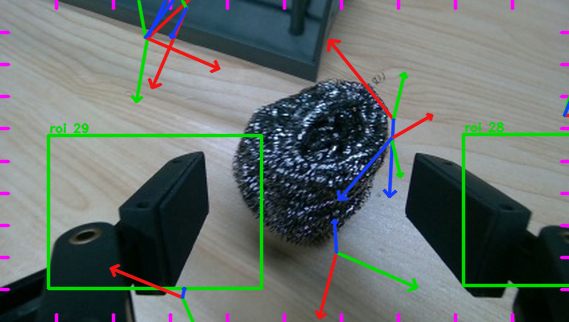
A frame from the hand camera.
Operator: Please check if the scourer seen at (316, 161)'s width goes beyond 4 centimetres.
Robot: Yes
